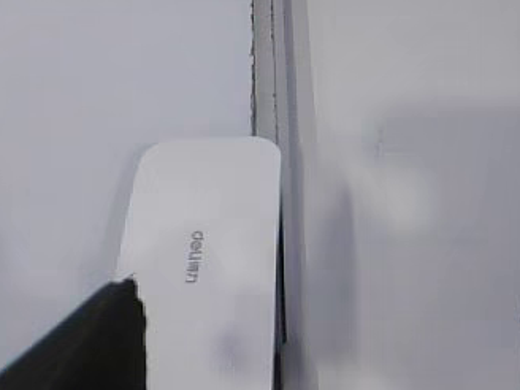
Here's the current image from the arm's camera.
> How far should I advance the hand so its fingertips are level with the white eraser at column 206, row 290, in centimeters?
About 14.2 centimeters
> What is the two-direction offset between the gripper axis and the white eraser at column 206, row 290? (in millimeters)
Left 44 millimeters and down 87 millimeters
